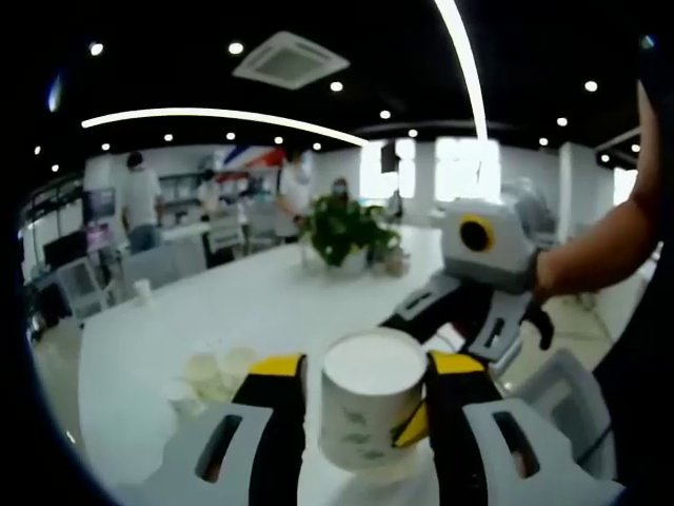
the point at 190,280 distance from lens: 80.6 cm
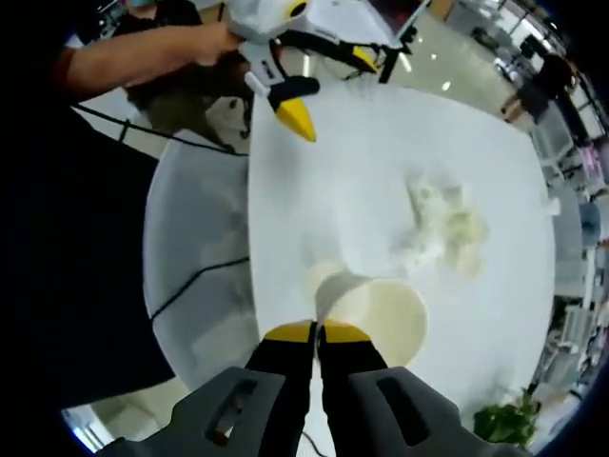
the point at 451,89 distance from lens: 147.0 cm
